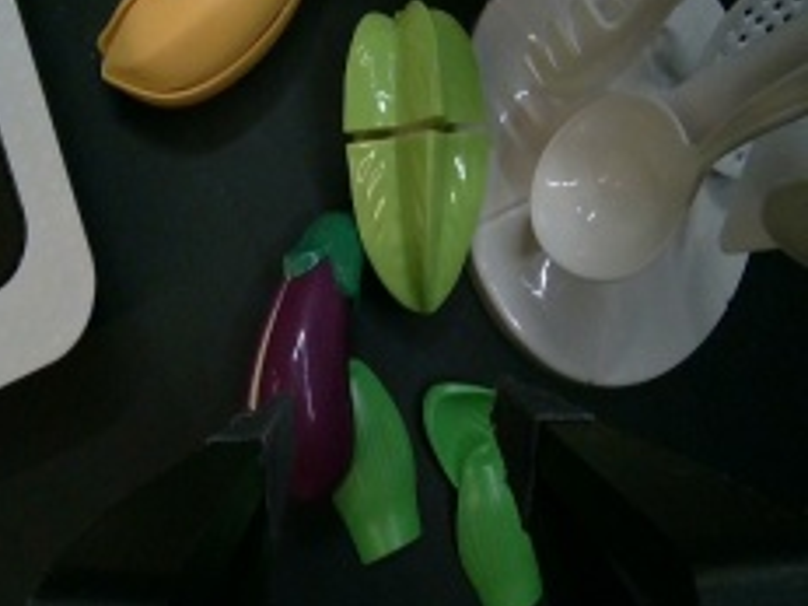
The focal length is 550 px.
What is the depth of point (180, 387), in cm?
19.9
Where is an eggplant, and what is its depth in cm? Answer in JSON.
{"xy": [306, 373], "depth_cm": 17.8}
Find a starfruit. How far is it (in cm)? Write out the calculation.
Location: (414, 145)
Endpoints: (347, 164), (486, 151)
Span in the image = √((486 − 347)² + (164 − 151)²) = 140 px
True span ≈ 4.8 cm
Distance from the camera = focal length × true span ÷ span in the image = 550 × 4.8 ÷ 140 = 18.9 cm
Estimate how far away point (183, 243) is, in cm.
20.0
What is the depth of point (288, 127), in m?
0.208
